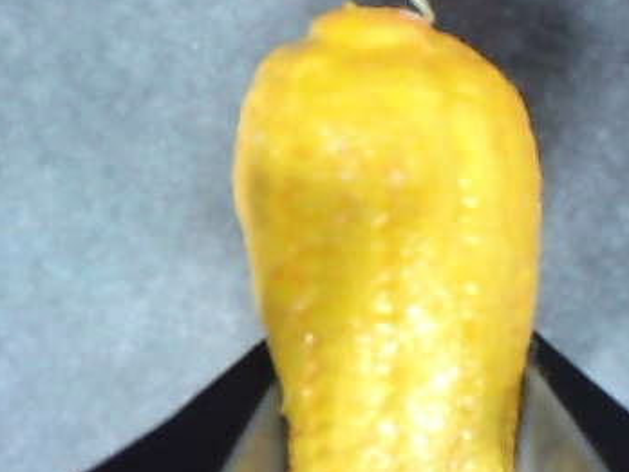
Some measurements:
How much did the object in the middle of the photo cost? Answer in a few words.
Can't tell from the photo.
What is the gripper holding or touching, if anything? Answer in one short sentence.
It is holding a yellow, bumpy object that looks like an ear of corn.
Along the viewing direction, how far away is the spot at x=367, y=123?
3.9 in
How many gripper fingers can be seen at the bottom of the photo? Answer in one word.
Two
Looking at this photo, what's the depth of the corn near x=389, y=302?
4.0 in
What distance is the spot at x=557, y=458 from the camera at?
4.0 in
